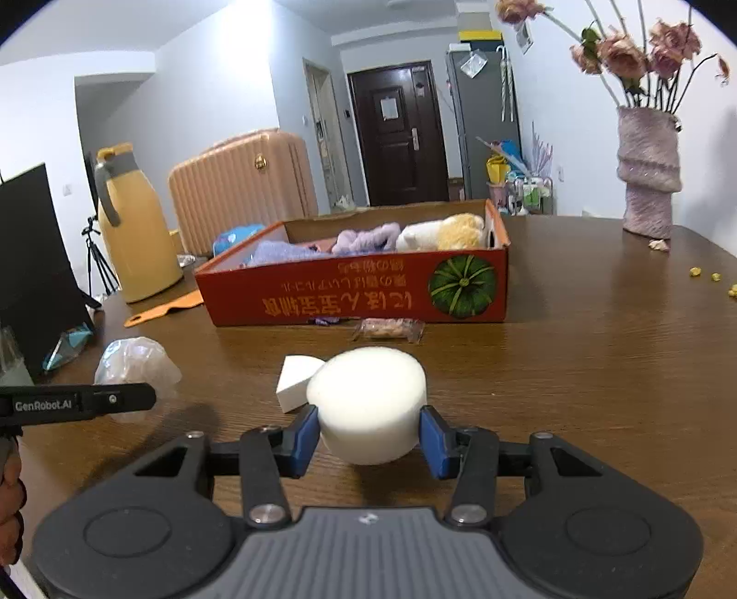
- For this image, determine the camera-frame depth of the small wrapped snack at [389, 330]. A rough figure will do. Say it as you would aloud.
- twenty-nine centimetres
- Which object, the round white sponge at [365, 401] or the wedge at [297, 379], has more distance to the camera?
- the wedge
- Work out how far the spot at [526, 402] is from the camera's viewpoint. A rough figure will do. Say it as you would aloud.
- twenty centimetres
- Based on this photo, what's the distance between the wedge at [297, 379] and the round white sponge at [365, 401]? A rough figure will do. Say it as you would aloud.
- eleven centimetres
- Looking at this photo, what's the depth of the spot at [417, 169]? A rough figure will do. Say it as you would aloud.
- four hundred thirty-two centimetres
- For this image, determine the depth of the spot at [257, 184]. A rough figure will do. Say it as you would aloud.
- fifty-nine centimetres
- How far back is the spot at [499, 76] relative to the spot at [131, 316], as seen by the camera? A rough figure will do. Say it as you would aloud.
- one hundred sixty-seven centimetres
